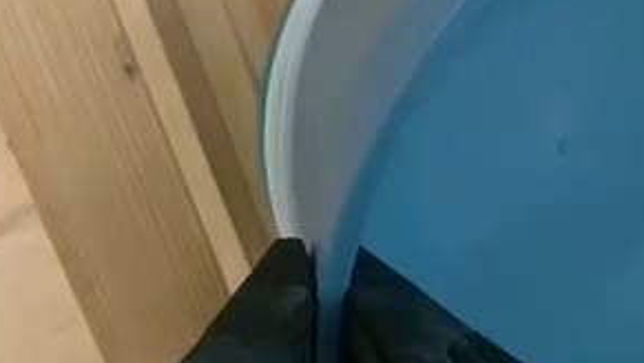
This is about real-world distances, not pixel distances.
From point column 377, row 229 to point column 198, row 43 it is 15.0cm.
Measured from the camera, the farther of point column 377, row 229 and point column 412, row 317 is point column 377, row 229.
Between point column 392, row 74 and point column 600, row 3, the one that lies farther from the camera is point column 600, row 3.
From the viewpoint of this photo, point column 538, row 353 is 14.1cm away.
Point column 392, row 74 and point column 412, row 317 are 2.9cm apart.
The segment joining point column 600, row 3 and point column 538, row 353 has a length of 6.5cm.
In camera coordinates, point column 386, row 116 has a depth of 8.3cm.
